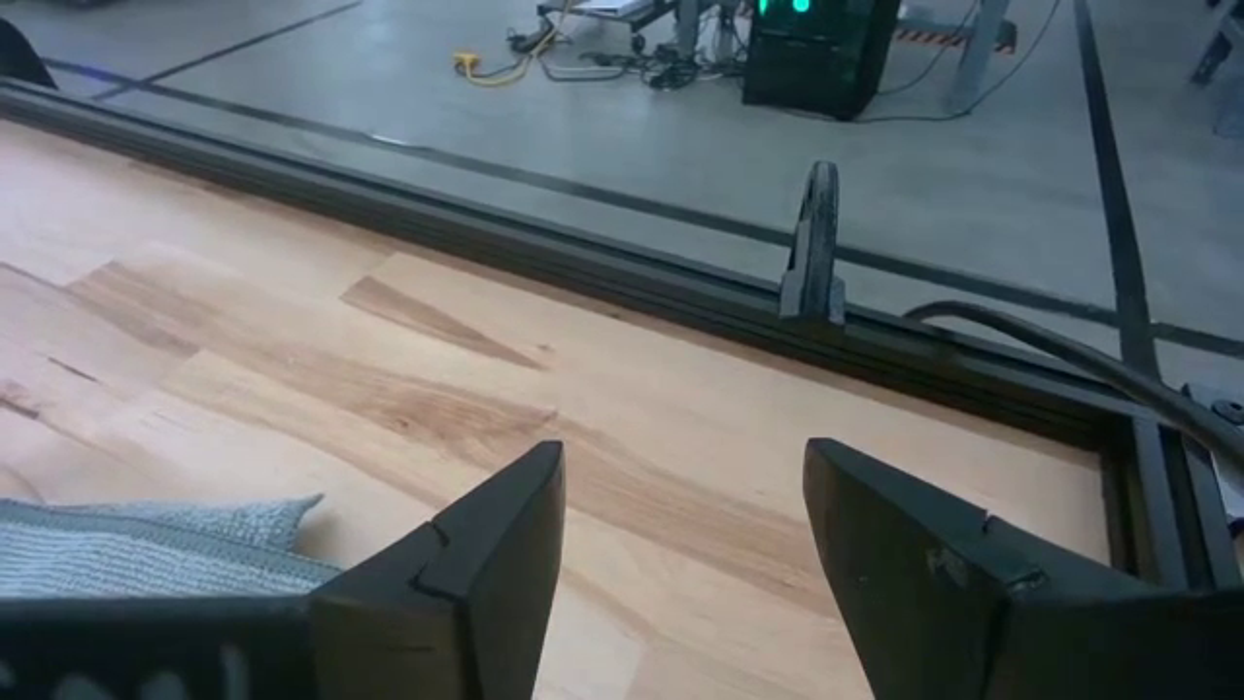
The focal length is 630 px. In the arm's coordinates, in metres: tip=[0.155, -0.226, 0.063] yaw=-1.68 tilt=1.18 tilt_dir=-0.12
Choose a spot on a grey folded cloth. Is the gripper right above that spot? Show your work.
Grey folded cloth: pixel (146, 545)
Spot straight below the gripper: (653, 656)
Offset right in the picture ≈ -0.138 m
Offset up in the picture ≈ 0.022 m
Picture right, in the arm's axes = (cos(yaw), sin(yaw)) = (cos(-1.68), sin(-1.68)) = (-0.109, -0.994)
Picture up, in the arm's axes = (-sin(yaw), cos(yaw)) = (0.994, -0.109)
Move = offset right × picture right + offset up × picture up = -0.138 × (-0.109, -0.994) + 0.022 × (0.994, -0.109) = (0.037, 0.135) m
Goal = tip + move = (0.155, -0.226) + (0.037, 0.135) = (0.192, -0.091) m
Length of the move = √(0.037² + 0.135²) = 0.140 m
Lined up (within 0.02 m)? 0.140 ≥ 0.02, so no
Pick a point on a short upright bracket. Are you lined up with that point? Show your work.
Short upright bracket: pixel (817, 242)
Spot straight below the gripper: (653, 656)
Offset right in the picture ≈ 0.064 m
Offset up in the picture ≈ 0.136 m
Picture right, in the arm's axes = (cos(yaw), sin(yaw)) = (cos(-1.68), sin(-1.68)) = (-0.109, -0.994)
Picture up, in the arm's axes = (-sin(yaw), cos(yaw)) = (0.994, -0.109)
Move = offset right × picture right + offset up × picture up = 0.064 × (-0.109, -0.994) + 0.136 × (0.994, -0.109) = (0.128, -0.078) m
Goal = tip + move = (0.155, -0.226) + (0.128, -0.078) = (0.283, -0.304) m
Length of the move = √(0.128² + (-0.078)²) = 0.150 m
Lined up (within 0.02 m)? 0.150 ≥ 0.02, so no
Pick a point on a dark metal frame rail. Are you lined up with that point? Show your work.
Dark metal frame rail: pixel (586, 263)
Spot straight below the gripper: (653, 656)
Offset right in the picture ≈ -0.025 m
Offset up in the picture ≈ 0.161 m
Picture right, in the arm's axes = (cos(yaw), sin(yaw)) = (cos(-1.68), sin(-1.68)) = (-0.109, -0.994)
Picture up, in the arm's axes = (-sin(yaw), cos(yaw)) = (0.994, -0.109)
Move = offset right × picture right + offset up × picture up = -0.025 × (-0.109, -0.994) + 0.161 × (0.994, -0.109) = (0.163, 0.007) m
Goal = tip + move = (0.155, -0.226) + (0.163, 0.007) = (0.318, -0.219) m
Length of the move = √(0.163² + 0.007²) = 0.163 m
Lined up (within 0.02 m)? 0.163 ≥ 0.02, so no
